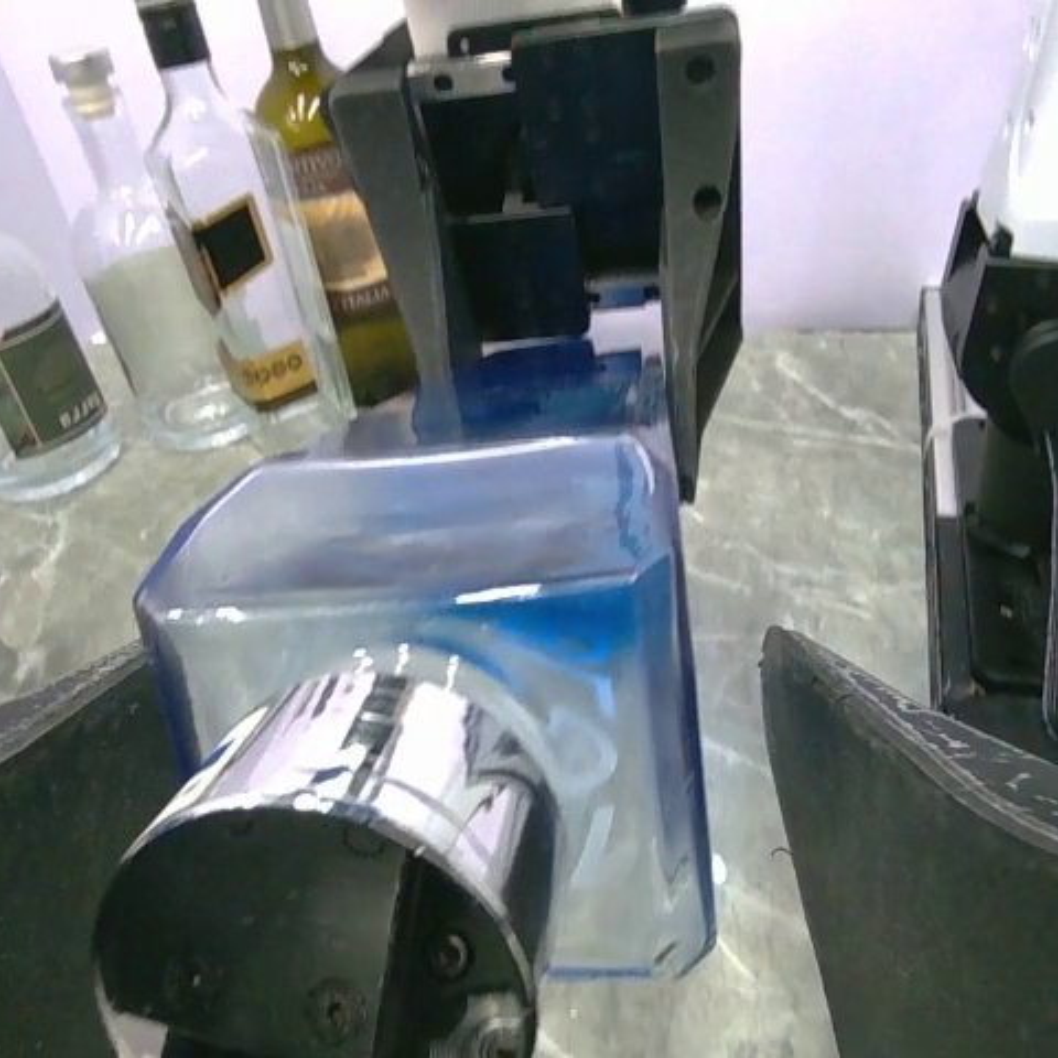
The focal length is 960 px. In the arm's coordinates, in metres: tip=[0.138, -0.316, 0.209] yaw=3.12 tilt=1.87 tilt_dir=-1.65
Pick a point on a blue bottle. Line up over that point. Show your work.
Blue bottle: at (415, 629)
Spot straight below the gripper: below the picture
Error right in the picture ≈ 0.002 m
Error up in the picture ≈ -0.042 m (as if seen from straight overhead; perspective puts the point's pixel above the landing spot)
Picture right, in the arm's axes = (cos(yaw), sin(yaw)) = (cos(3.12), sin(3.12)) = (-1.000, 0.022)
Picture up, in the arm's axes = (-sin(yaw), cos(yaw)) = (-0.022, -1.000)
Move = error right · picture right + error up · picture up = 0.002 · (-1.000, 0.022) + (-0.042) · (-0.022, -1.000) = (-0.001, 0.042) m
New position = tip + move = (0.138, -0.316) + (-0.001, 0.042) = (0.137, -0.274) m
Distance to move = √((-0.001)² + 0.042²) = 0.042 m
Lined up before moving (within 0.02 m)? 0.042 ≥ 0.02, so no
